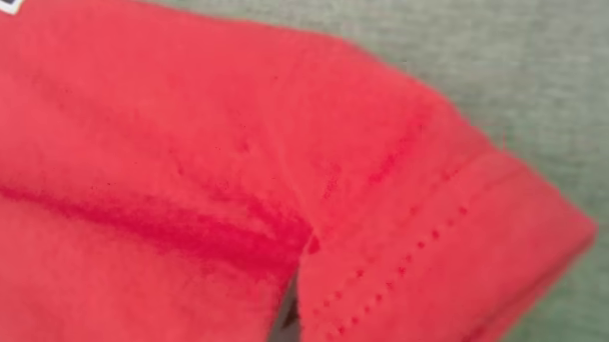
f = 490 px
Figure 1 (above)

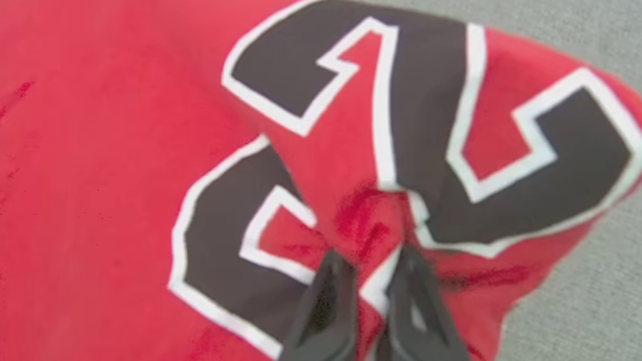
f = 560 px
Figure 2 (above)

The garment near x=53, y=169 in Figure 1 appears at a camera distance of 15.3 cm.
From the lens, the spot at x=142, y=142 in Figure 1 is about 13.6 cm away.
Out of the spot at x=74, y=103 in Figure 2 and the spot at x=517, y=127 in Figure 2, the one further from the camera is the spot at x=74, y=103 in Figure 2.
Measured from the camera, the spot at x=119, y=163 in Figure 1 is 14.1 cm away.
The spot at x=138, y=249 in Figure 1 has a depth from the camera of 13.2 cm.
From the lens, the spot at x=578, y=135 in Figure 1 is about 9.5 cm away.
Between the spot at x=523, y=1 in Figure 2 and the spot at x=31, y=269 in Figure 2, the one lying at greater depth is the spot at x=523, y=1 in Figure 2.
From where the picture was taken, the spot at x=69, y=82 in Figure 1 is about 14.7 cm away.
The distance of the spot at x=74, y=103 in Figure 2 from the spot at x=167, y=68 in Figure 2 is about 2.9 cm.
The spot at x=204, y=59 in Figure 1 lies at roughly 12.6 cm from the camera.
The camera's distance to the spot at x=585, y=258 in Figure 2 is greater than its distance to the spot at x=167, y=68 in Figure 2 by 9.2 cm.
